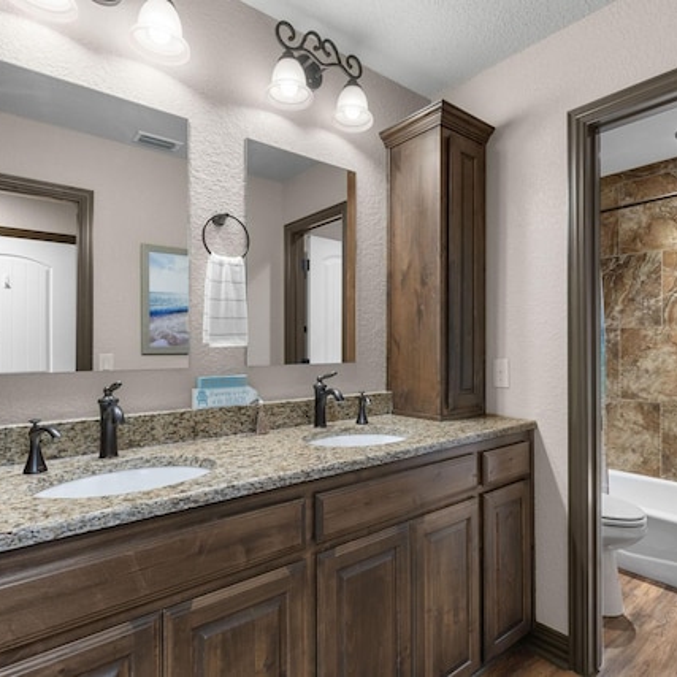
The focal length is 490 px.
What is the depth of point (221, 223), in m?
1.757
